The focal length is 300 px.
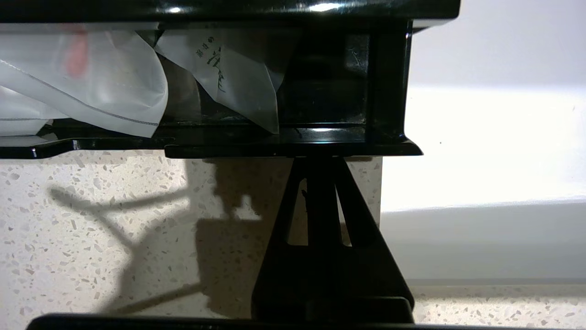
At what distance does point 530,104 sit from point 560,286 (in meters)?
0.17

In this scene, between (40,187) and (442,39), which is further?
(442,39)

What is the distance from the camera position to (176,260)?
0.582ft

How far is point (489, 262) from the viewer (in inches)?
8.35

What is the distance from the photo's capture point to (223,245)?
17.5 cm

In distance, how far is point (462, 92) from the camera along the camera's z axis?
277mm

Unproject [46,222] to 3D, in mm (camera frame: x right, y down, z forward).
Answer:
(-143, 32, 171)

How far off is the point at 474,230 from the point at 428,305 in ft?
0.35

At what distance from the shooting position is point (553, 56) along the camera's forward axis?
27.3cm

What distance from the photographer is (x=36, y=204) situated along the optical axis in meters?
0.17

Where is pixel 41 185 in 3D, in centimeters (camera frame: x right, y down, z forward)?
(-14.2, 1.0, 16.6)

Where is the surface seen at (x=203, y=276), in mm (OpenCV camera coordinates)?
(-54, 66, 179)

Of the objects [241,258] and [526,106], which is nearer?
[241,258]

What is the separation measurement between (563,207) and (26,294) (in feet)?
1.45

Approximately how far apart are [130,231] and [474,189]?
0.984 ft

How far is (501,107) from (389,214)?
0.479 ft

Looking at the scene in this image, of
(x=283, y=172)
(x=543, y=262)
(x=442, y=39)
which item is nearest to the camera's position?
(x=283, y=172)

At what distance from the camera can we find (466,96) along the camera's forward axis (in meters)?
0.28

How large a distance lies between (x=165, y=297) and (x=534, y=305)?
0.744 ft

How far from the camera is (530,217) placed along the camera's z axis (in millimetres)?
272

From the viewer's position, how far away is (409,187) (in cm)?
29.3

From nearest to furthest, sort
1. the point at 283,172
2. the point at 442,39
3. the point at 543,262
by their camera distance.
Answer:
the point at 283,172 < the point at 543,262 < the point at 442,39

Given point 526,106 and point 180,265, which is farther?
point 526,106
